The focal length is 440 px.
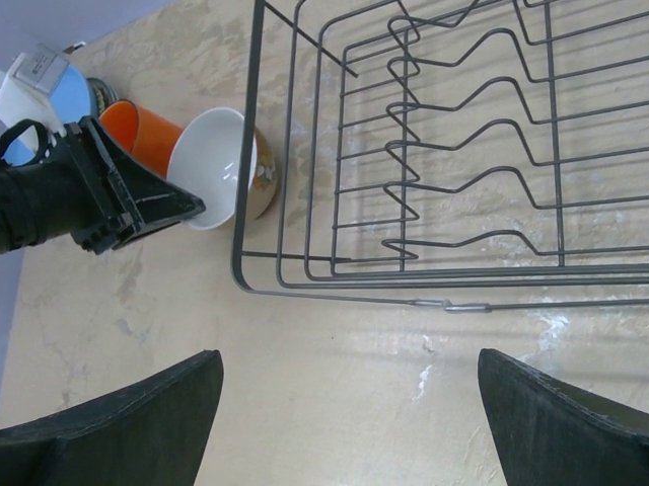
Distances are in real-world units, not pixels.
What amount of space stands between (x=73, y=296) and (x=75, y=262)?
0.154 feet

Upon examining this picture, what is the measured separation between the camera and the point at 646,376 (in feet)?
0.81

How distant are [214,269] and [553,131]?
0.34m

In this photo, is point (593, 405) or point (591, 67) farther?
point (591, 67)

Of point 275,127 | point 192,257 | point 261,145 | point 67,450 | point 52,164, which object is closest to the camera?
point 67,450

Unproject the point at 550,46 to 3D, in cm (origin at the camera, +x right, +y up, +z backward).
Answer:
(16.6, 14.5, -31.2)

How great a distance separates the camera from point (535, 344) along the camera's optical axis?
28.5cm

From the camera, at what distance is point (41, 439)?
0.217ft

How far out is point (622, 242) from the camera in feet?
0.87

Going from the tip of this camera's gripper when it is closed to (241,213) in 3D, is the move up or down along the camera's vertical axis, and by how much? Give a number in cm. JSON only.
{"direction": "up", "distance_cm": 5.8}

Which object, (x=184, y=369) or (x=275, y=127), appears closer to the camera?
(x=184, y=369)

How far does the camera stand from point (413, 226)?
1.150ft

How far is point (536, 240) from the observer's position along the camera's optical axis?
0.29 m

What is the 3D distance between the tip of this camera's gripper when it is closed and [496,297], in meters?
0.20

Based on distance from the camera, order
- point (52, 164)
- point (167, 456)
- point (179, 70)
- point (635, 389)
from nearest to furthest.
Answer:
1. point (167, 456)
2. point (635, 389)
3. point (52, 164)
4. point (179, 70)

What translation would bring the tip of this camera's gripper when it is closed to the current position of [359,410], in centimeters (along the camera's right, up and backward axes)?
(2.1, -9.6, -20.3)

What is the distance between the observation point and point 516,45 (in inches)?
12.77

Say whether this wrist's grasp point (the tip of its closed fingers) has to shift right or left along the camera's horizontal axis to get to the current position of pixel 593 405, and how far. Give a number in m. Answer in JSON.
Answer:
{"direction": "right", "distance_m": 0.046}

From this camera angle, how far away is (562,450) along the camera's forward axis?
0.08 metres

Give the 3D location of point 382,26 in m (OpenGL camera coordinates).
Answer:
(0.055, 0.201, -0.406)

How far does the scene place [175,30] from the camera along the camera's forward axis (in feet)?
1.97

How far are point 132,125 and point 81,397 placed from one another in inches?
13.48

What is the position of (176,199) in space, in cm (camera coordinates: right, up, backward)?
(-13.2, 3.9, -40.5)

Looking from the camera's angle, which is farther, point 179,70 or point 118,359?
point 179,70

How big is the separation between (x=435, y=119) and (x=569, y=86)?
100 millimetres

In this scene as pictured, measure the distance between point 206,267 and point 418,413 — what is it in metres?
0.27

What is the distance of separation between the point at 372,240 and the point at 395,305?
0.192 ft
